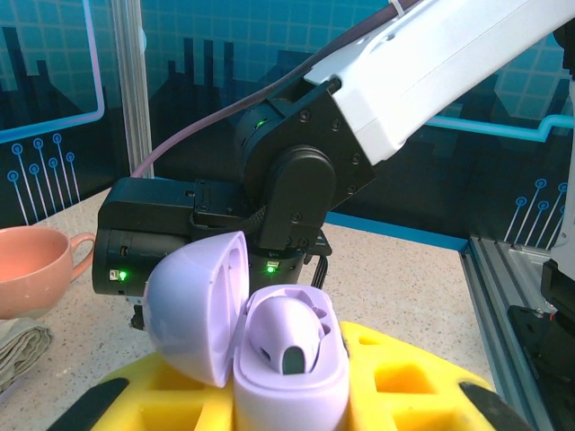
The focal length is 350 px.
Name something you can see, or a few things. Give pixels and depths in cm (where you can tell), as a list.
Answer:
- mug (27,269)
- seated earbud (284,337): 5.8 cm
- open lilac charging case (279,367): 5.6 cm

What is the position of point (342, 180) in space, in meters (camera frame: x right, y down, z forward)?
(0.030, -0.018, 0.187)

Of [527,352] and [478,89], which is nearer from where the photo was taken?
[527,352]

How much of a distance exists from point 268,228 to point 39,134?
1.910 ft

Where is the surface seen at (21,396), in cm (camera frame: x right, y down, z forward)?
(-24.5, 16.7, 31.9)

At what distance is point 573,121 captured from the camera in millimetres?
563

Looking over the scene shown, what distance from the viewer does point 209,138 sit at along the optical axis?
2.480ft

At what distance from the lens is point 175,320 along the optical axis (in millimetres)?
55

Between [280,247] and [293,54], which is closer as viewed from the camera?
[280,247]

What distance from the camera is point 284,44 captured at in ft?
2.085

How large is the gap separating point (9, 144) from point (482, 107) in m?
0.763

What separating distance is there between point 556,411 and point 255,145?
15.95 inches

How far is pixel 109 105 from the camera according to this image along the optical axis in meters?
0.704

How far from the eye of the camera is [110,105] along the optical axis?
709mm

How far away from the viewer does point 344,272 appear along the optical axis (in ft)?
1.766

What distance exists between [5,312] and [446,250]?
2.097 feet

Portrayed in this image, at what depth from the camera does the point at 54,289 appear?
0.387 meters
